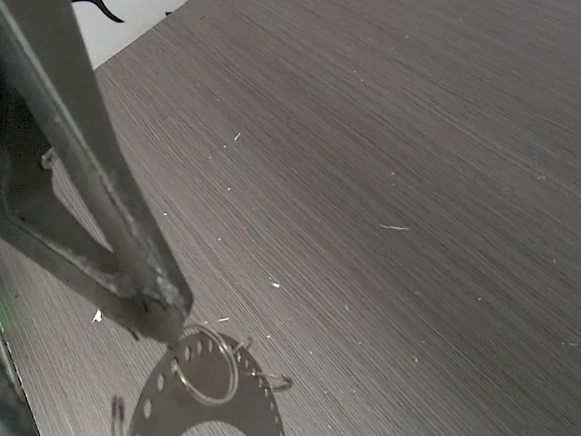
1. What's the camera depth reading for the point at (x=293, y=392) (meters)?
approximately 0.393 m
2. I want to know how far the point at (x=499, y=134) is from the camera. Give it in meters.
approximately 0.519 m
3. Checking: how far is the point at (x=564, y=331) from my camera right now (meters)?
approximately 0.424 m
